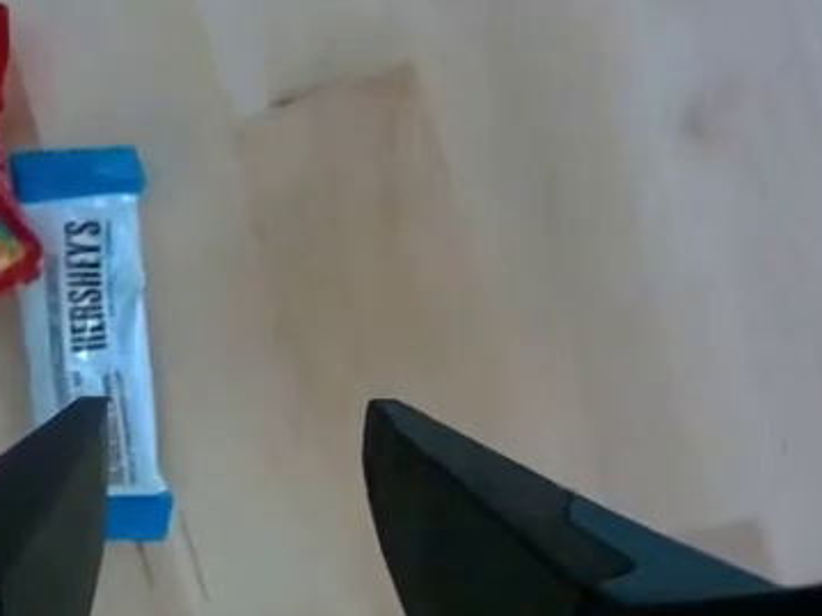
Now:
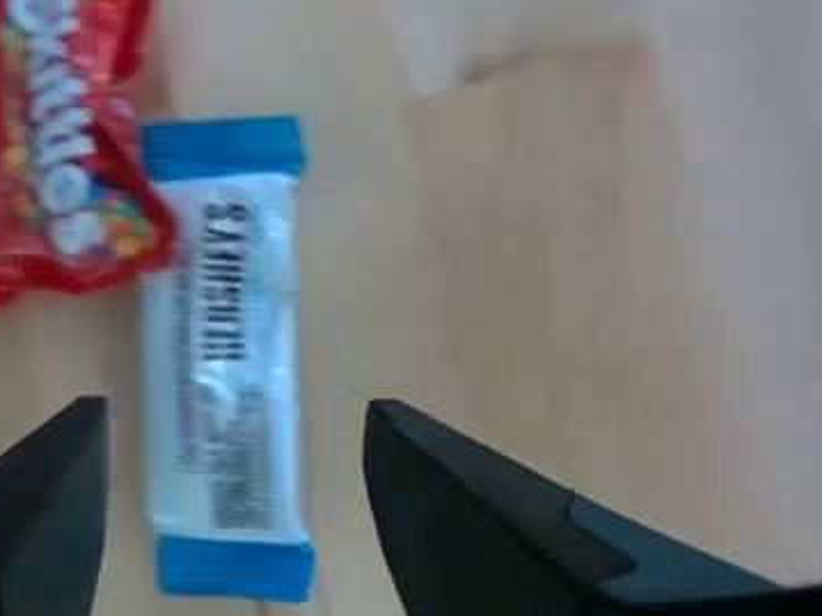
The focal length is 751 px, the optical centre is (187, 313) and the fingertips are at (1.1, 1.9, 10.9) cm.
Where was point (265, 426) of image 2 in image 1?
[127, 401]
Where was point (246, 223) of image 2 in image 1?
[99, 236]
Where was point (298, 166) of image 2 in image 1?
[139, 186]
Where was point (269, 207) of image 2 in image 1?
[117, 222]
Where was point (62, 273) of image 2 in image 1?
out of view
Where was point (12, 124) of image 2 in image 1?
out of view
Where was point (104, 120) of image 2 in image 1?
out of view
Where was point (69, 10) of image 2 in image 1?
out of view
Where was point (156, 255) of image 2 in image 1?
[27, 267]
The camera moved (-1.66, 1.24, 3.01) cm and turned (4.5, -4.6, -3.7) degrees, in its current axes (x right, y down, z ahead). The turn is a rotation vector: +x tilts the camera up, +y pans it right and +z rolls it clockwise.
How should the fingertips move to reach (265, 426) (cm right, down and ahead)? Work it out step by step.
Same point in image 1: (127, 401)
Lens distortion: small
With the camera's turn undone = (127, 401) rotated by (-4.5, 4.6, 3.7) degrees = (180, 459)
Parallax in x = 180 - 265 = -85 px
Pixels from centre = 180 - 187 = -7 px
Depth = (focal length · move right - pixels from centre · move ahead) / parallax = (751 · (-1.66) - (-7) · 3.01) / (-85) = (-1246.66 - (-21.07)) / (-85) = -1225.59 / (-85) = 14.4 cm
Right of the camera = (x - centre x) · depth / focal length = (265 - 187) · 14.4 / 751 = 1.5 cm
Down from the camera = (y - centre y) · depth / focal length = (426 - 313) · 14.4 / 751 = 2.2 cm
Offset = (right, down, depth) - fingertips = (1.5, 2.2, 14.4) - (1.1, 1.9, 10.9) = (0.4, 0.3, 3.5) cm
Between the fingers? no
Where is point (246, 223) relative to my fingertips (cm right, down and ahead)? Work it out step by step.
Same point in image 1: (99, 236)
Lens distortion: small
With the camera's turn undone = (99, 236) rotated by (-4.5, 4.6, 3.7) degrees = (163, 292)
Parallax in x = 163 - 246 = -83 px
Pixels from centre = 163 - 187 = -24 px
Depth = (focal length · move right - pixels from centre · move ahead) / parallax = (751 · (-1.66) - (-24) · 3.01) / (-83) = (-1246.66 - (-72.24)) / (-83) = -1174.42 / (-83) = 14.1 cm
Right of the camera = (x - centre x) · depth / focal length = (246 - 187) · 14.1 / 751 = 1.1 cm
Down from the camera = (y - centre y) · depth / focal length = (223 - 313) · 14.1 / 751 = -1.7 cm
Offset = (right, down, depth) - fingertips = (1.1, -1.7, 14.1) - (1.1, 1.9, 10.9) = (0.0, -3.6, 3.2) cm
Between the fingers? no
